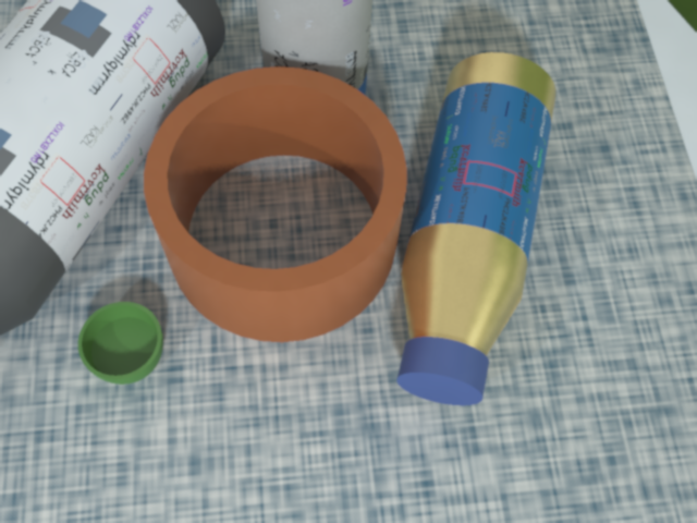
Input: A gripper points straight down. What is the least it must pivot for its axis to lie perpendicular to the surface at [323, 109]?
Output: 90°.
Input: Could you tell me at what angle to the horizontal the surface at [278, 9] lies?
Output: 90°.
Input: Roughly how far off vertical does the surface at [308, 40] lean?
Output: 0°.
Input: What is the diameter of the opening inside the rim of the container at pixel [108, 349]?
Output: 27 mm.
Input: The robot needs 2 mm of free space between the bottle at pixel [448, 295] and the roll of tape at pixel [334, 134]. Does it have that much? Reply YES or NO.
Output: YES.
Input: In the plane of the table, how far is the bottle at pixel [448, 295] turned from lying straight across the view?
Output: 76°.
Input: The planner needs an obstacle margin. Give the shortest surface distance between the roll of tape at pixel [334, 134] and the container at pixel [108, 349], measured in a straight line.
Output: 14 mm.
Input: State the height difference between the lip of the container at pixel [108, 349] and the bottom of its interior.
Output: 9 mm.
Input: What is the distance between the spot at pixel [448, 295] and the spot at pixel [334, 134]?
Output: 86 mm.
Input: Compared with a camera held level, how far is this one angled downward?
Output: 64°.
